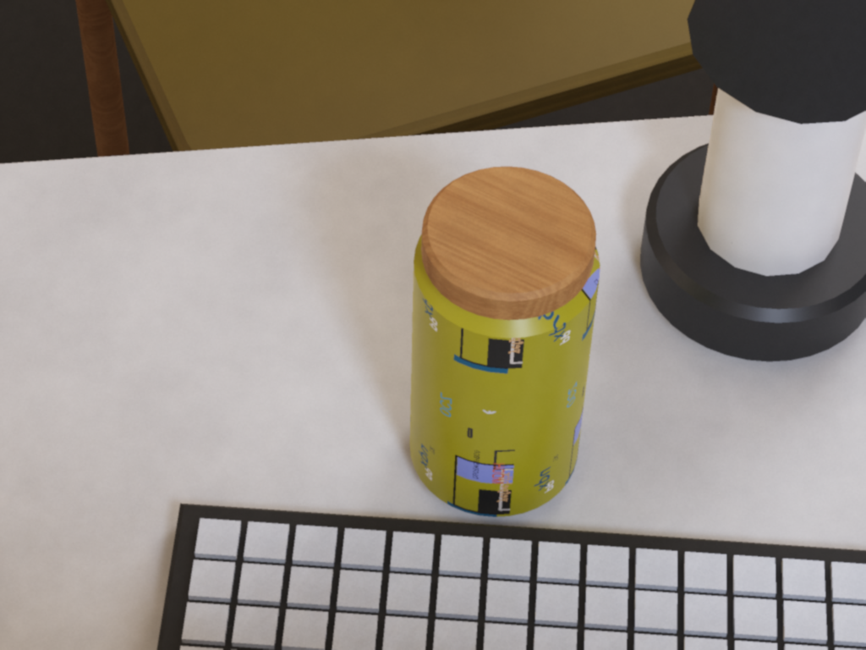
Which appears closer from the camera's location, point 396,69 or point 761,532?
point 761,532

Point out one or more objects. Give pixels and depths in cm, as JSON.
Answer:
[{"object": "jar", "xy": [501, 339], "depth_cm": 84.1}]

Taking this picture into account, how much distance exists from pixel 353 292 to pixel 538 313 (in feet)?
0.617

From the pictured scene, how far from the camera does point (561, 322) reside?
0.843 meters

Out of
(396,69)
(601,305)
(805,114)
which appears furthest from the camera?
(396,69)

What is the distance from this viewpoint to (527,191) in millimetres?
855

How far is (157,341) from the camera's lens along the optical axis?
991 millimetres

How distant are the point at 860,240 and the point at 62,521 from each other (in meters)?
0.351

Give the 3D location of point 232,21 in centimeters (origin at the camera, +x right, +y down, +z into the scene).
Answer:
(-13.9, -21.0, 162.4)

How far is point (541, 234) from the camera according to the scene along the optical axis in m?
0.843

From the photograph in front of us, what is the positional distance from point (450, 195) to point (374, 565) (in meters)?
0.153

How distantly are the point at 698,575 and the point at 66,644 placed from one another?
24.5cm

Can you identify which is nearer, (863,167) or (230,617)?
(230,617)

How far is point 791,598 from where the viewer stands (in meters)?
0.905

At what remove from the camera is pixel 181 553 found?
2.991ft

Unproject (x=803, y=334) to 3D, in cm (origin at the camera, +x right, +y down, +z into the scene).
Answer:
(15.4, 0.4, 97.4)

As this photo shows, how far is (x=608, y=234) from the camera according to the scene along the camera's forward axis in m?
1.032

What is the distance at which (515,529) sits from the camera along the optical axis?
36.27 inches
